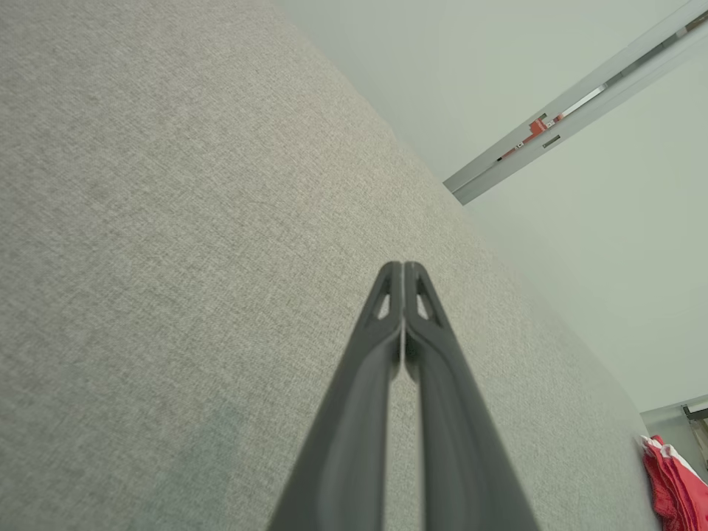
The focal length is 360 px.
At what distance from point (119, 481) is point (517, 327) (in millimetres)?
352

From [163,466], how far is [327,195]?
0.18m

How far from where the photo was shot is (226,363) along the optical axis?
0.17 meters

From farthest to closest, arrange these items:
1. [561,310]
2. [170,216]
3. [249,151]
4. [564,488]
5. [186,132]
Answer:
[561,310] > [564,488] > [249,151] > [186,132] > [170,216]

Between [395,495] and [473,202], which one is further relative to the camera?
[473,202]

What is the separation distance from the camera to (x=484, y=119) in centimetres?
67.0

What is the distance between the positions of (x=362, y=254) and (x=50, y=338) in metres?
0.17

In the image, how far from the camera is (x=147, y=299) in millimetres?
156

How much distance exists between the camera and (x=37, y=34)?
17.5 cm

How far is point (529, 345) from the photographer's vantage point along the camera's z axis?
371mm

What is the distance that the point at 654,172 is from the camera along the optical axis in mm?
645

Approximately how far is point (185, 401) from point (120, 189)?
3.83 inches

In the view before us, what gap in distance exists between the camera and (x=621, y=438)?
0.45 m

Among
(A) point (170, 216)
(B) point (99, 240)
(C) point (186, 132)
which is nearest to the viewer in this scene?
(B) point (99, 240)

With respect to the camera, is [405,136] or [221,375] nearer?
[221,375]

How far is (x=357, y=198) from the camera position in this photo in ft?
0.92

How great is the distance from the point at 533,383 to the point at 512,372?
0.04 m

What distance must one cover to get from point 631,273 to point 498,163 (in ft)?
1.43

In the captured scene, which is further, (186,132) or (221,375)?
(186,132)

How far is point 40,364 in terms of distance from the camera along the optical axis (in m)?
0.13

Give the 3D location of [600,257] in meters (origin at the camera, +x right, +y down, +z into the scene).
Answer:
(0.580, -0.018, 0.786)

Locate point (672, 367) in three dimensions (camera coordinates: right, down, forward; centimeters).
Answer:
(91.9, 29.9, 93.6)

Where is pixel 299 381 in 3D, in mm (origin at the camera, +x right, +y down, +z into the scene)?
(-27, 57, 182)
